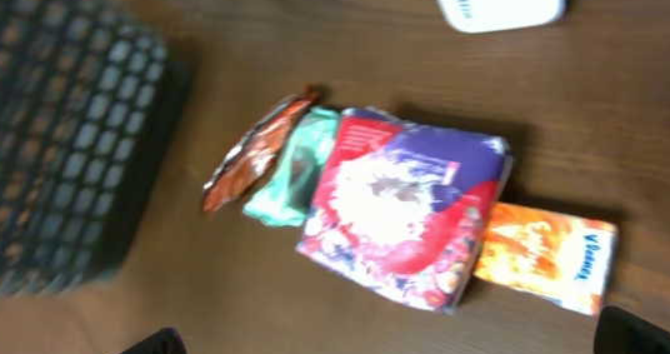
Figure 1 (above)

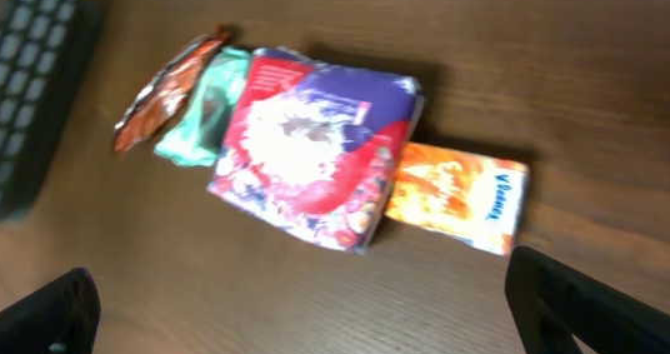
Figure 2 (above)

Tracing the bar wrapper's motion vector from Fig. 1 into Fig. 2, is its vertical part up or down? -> up
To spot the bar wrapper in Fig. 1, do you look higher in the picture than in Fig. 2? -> no
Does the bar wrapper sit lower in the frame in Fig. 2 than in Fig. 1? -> no
